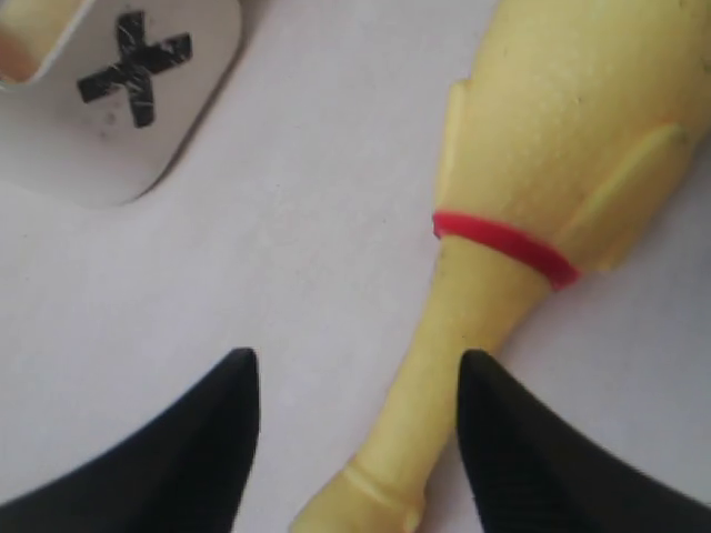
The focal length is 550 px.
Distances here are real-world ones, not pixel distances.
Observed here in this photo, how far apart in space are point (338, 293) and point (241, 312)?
0.052 meters

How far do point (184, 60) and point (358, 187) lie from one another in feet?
0.376

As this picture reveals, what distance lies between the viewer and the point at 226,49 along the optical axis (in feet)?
1.003

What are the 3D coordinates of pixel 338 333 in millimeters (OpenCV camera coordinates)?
(-7, 41, 242)

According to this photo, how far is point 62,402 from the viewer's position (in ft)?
0.972

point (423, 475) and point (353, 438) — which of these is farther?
point (353, 438)

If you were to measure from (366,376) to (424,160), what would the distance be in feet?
0.329

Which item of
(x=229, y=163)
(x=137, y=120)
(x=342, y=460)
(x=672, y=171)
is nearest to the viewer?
(x=672, y=171)

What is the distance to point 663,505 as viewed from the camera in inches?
2.53

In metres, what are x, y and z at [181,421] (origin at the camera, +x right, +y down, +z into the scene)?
(-0.027, 0.028, 0.086)

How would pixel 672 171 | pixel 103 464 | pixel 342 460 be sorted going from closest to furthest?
pixel 103 464
pixel 672 171
pixel 342 460

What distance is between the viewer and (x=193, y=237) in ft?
0.962

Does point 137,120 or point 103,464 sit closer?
point 103,464

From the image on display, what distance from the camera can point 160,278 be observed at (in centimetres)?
29.4

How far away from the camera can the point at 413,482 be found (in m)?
0.171

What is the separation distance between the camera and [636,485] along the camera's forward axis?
0.069 meters

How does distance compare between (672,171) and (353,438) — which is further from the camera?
(353,438)

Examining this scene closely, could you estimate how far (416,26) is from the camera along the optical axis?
0.276 m

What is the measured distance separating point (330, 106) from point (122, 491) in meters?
0.238

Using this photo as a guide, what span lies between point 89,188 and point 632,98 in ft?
0.839

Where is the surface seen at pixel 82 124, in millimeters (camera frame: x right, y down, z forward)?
(-125, -54, 255)

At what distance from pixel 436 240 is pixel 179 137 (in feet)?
0.523

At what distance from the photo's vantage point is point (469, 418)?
0.109 meters
